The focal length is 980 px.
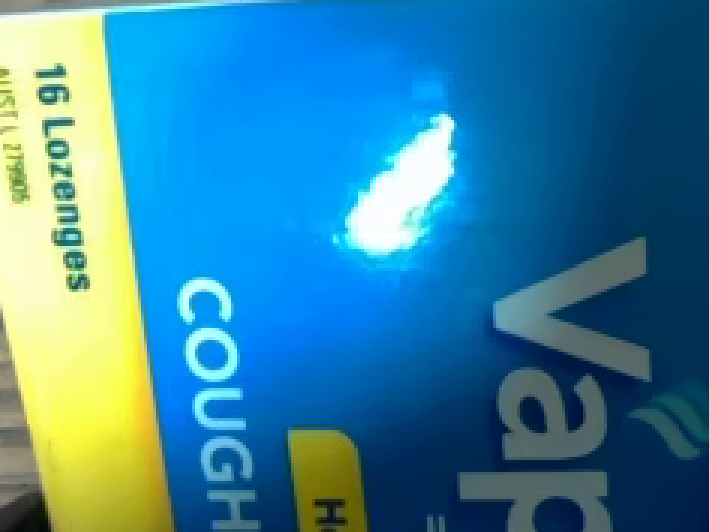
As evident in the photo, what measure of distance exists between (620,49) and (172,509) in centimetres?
4.8

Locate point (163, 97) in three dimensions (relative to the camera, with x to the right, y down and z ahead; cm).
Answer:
(-1.3, -1.2, 6.8)

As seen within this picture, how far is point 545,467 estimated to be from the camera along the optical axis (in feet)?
0.224

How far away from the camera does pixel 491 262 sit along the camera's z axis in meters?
0.065

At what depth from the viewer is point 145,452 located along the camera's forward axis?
0.077 metres

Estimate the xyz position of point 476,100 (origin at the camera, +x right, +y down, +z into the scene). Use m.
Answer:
(0.008, -0.011, 0.062)

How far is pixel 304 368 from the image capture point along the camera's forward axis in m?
0.071

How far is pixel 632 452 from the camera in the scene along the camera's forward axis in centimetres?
6.6

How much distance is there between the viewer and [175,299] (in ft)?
0.238

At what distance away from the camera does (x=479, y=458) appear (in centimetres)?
7.0

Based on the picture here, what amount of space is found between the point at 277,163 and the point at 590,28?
23 mm

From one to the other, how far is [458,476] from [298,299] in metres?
0.017

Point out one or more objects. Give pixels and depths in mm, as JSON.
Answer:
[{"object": "blue box", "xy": [509, 290], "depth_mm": 65}]

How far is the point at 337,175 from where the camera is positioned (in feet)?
0.216
